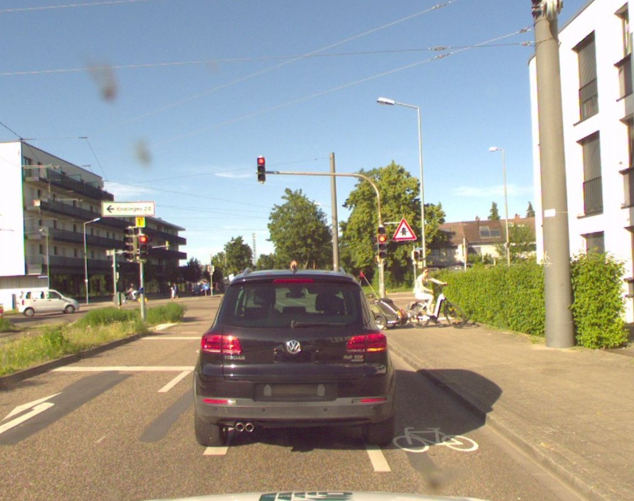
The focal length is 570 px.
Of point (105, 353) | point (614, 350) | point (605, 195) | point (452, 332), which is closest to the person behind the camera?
point (614, 350)

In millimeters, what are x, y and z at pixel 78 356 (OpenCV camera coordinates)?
(-4875, 2139, 11408)

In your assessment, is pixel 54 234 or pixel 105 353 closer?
pixel 105 353

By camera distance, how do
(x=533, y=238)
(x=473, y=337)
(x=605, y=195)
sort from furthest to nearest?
(x=533, y=238)
(x=605, y=195)
(x=473, y=337)

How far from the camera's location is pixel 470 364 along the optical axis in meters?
9.24

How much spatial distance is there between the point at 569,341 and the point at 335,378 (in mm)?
7546

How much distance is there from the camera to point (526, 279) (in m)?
13.1

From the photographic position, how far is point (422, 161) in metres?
24.1

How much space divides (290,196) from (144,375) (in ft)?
197

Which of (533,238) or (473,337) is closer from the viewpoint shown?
(473,337)

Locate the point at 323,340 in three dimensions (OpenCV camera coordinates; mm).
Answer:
(41, 755, 4844)

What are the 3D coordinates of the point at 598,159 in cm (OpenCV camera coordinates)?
(821, -264, 1723)

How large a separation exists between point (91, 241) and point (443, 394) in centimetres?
6707

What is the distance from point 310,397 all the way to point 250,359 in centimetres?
59

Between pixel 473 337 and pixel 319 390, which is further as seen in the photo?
pixel 473 337

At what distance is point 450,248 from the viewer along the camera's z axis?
71533 millimetres

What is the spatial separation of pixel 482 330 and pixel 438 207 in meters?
37.8

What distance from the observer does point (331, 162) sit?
5226 cm

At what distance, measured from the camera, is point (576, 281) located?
10976 mm

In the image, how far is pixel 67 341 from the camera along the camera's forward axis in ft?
38.5

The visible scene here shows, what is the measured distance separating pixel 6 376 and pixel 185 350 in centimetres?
438

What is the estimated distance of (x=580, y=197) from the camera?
17979mm

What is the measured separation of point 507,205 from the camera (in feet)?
105
